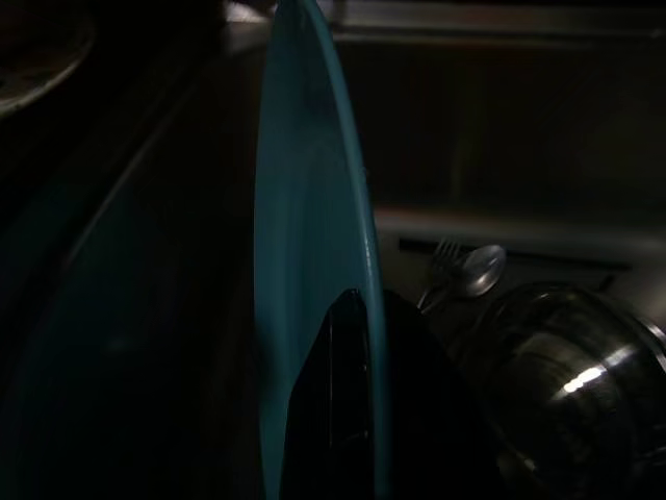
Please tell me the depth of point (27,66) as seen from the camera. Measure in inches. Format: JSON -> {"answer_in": 7.4}
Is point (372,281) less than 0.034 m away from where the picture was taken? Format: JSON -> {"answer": false}
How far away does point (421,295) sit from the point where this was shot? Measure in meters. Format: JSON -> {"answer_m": 0.368}
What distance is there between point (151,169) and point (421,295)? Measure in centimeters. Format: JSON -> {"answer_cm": 24.2}
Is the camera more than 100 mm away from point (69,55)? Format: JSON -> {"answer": true}
